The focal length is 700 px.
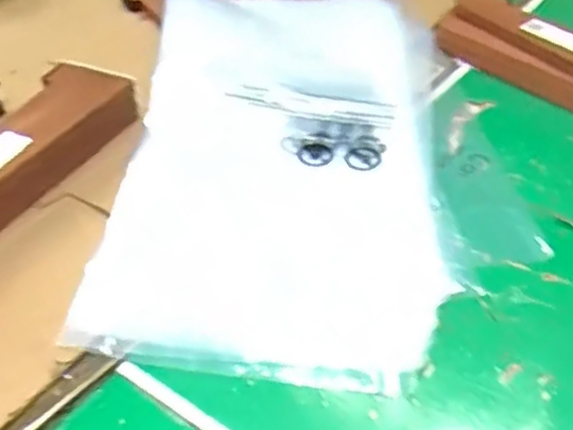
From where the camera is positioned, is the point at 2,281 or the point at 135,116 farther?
the point at 135,116

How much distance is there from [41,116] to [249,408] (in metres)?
0.350

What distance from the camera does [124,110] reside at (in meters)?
0.668

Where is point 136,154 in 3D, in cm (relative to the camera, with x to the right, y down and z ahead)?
(-14.2, -5.7, 67.0)

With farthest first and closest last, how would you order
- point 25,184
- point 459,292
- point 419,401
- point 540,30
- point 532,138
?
point 540,30 → point 532,138 → point 25,184 → point 459,292 → point 419,401

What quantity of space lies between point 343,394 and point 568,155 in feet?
1.091

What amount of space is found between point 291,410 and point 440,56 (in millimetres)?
468

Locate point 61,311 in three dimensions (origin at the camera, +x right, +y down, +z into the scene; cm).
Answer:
(-16.9, 7.3, 53.2)

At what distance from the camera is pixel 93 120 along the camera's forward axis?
62.9 centimetres

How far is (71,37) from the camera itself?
93.4cm

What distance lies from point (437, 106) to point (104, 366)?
0.419 meters

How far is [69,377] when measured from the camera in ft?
1.614

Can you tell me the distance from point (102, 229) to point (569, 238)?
0.391 m

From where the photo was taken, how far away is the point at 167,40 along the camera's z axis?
753 millimetres

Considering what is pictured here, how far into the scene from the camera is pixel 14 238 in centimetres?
60.5

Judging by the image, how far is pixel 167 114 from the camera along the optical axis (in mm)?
696

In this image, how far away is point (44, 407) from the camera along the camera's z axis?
47.5cm

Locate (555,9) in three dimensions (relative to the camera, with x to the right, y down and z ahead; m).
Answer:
(0.325, -0.249, 0.844)

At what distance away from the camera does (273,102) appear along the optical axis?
2.323 ft

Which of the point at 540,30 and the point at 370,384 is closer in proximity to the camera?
the point at 370,384

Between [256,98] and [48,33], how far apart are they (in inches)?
14.65

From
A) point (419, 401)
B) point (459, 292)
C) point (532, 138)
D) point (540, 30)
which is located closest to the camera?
point (419, 401)

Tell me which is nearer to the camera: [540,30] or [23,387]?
[23,387]
